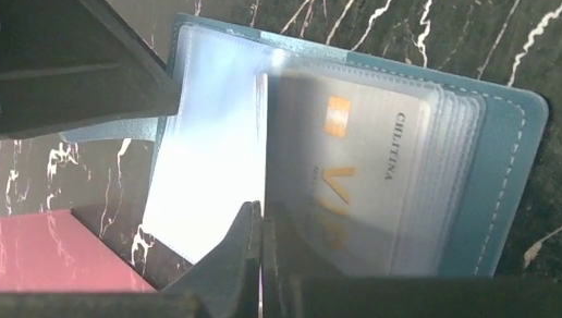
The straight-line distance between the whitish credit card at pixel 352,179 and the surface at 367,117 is 19 millimeters.
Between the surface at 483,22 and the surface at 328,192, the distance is 63 millimeters.
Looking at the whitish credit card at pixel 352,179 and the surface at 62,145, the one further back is the surface at 62,145.
